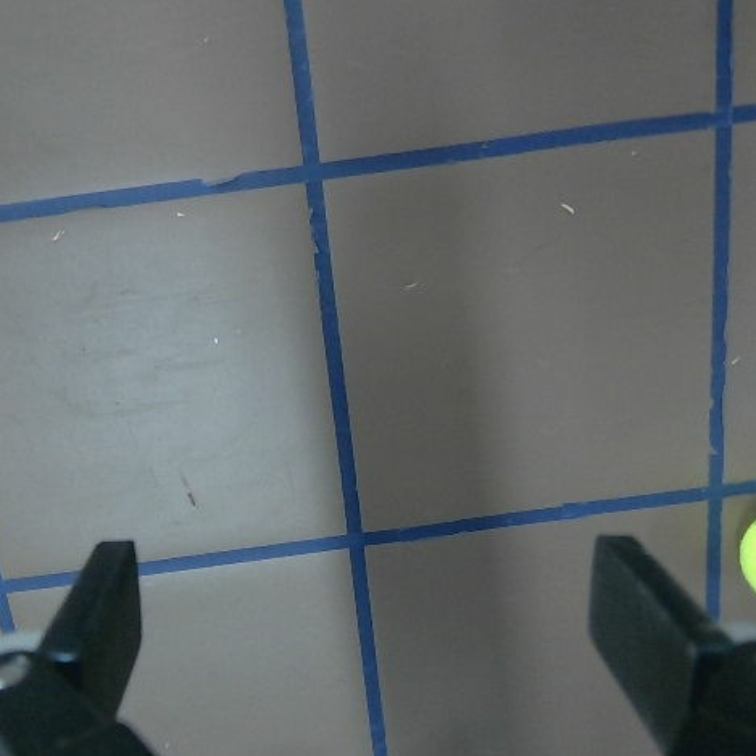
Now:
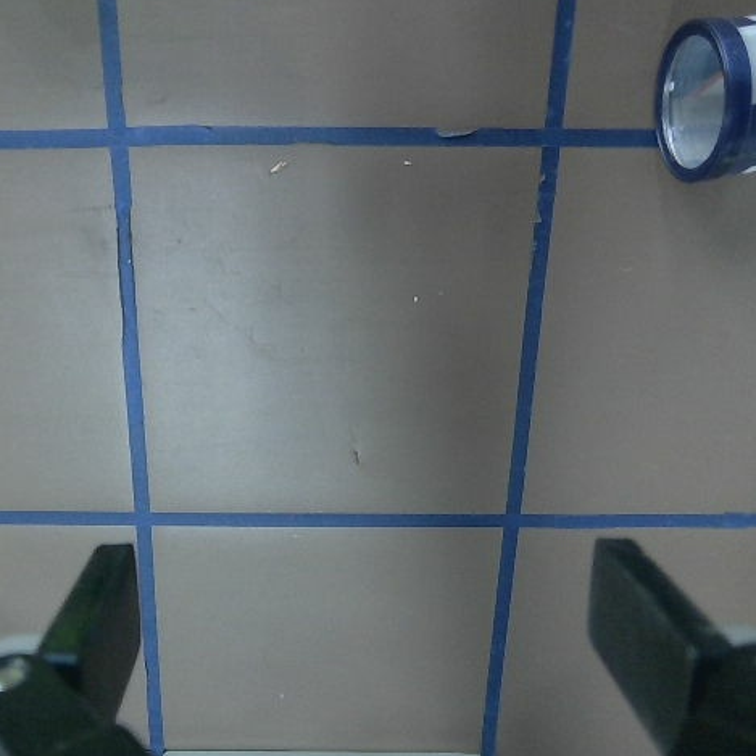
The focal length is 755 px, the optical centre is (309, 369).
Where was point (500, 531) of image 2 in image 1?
[347, 552]
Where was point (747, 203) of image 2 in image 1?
[512, 208]
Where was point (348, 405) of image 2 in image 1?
[173, 450]
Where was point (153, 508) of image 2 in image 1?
[5, 576]
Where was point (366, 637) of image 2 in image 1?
[239, 675]
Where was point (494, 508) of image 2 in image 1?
[335, 530]
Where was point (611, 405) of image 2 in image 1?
[426, 416]
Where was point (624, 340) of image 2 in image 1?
[424, 353]
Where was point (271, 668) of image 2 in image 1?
[152, 718]
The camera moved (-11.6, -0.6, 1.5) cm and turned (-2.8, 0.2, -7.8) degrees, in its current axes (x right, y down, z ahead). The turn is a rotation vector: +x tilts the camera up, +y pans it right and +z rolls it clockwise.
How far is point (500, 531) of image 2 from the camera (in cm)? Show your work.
Same point in image 1: (347, 552)
Lens distortion: small
Without the rotation = (347, 552) rotated by (2.8, -0.2, 7.8) degrees = (322, 517)
Disparity in x = 322 - 500 = -178 px
Pixels from centre = 322 - 309 = 13 px
Depth = (focal length * move right - pixels from centre * move ahead) / disparity = (755 * (-11.6) - 13 * 1.5) / (-178) = (-8758 - 19.5) / (-178) = -8777.5 / (-178) = 49.3 cm
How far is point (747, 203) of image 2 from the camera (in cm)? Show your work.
Same point in image 1: (512, 208)
Lens distortion: small
Without the rotation = (512, 208) rotated by (2.8, -0.2, 7.8) degrees = (534, 199)
Disparity in x = 534 - 747 = -213 px
Pixels from centre = 534 - 309 = 225 px
Depth = (focal length * move right - pixels from centre * move ahead) / disparity = (755 * (-11.6) - 225 * 1.5) / (-213) = (-8758 - 337.5) / (-213) = -9095.5 / (-213) = 42.7 cm
